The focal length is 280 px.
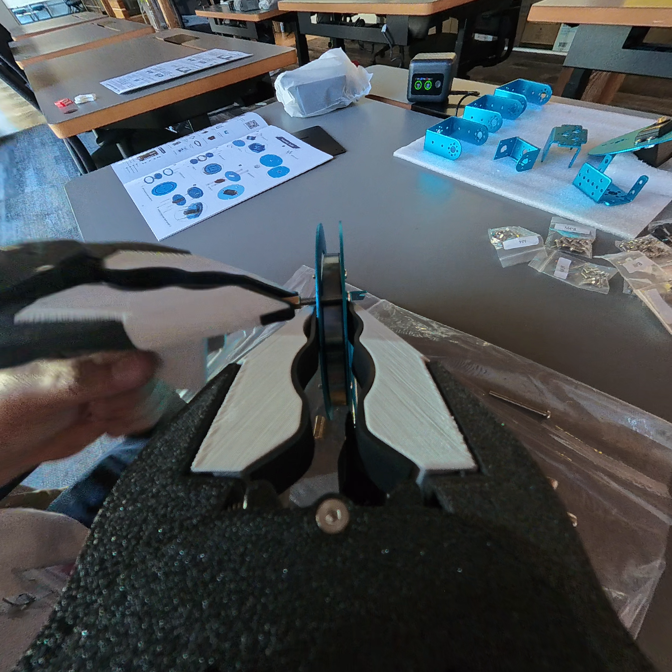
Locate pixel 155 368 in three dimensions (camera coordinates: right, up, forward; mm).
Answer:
(-86, -15, 135)

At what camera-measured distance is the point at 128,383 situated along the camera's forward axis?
5.14 inches

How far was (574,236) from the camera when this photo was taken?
0.284m

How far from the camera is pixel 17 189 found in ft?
7.931

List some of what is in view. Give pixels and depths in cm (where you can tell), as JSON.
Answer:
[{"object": "open instruction booklet", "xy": [218, 174], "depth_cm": 45.0}, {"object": "long loose bolt", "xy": [520, 403], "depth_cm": 19.6}, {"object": "grey bench", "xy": [400, 225], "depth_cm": 33.1}, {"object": "white foam sheet", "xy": [538, 189], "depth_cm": 33.5}, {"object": "clear plastic bag", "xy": [545, 454]}, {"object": "crumpled white bag", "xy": [323, 83], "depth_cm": 52.5}]

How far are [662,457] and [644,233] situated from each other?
9.20 inches

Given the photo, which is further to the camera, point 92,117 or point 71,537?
point 92,117

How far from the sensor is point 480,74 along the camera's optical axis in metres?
2.778

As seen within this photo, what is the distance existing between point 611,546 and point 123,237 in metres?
0.552

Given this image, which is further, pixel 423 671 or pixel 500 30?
pixel 500 30

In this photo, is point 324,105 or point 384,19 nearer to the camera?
point 324,105

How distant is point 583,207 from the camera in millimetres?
305

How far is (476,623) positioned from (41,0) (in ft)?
30.179

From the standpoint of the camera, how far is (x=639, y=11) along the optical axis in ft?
2.400

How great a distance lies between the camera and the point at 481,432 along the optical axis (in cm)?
7.1

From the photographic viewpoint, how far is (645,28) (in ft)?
2.623

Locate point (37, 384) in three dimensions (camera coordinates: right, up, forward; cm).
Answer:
(-12.7, -2.1, 12.0)

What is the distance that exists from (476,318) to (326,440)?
162 mm
